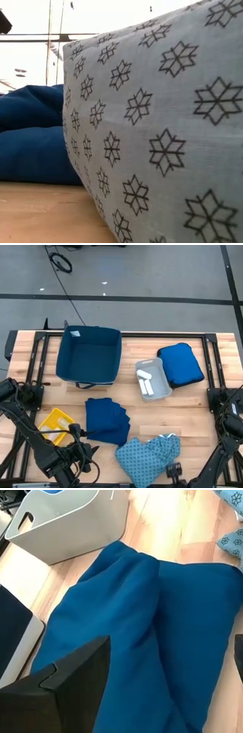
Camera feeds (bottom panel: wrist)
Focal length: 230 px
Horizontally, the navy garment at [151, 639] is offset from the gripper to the left.
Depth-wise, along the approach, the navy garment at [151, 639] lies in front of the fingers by 2.5 in.
